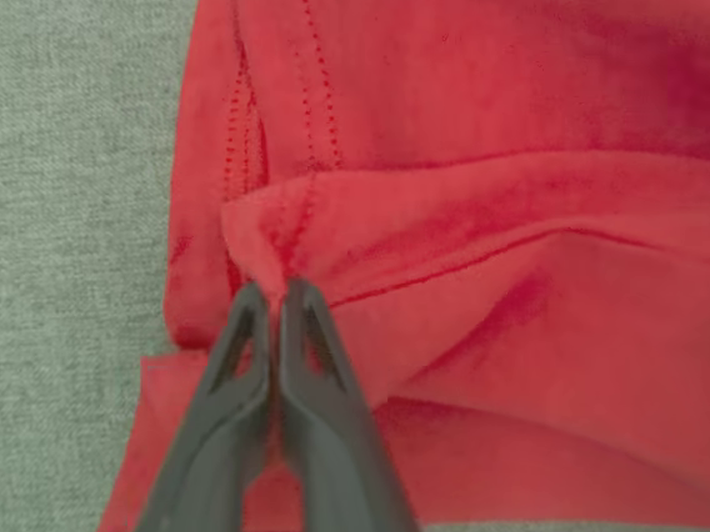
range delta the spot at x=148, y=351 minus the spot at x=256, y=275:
2.4 centimetres
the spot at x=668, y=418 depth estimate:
12.7 centimetres
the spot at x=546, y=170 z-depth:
12.3 centimetres
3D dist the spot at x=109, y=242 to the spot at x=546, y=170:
9.2 centimetres
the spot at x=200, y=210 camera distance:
12.5 centimetres
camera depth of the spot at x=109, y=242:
13.0 centimetres
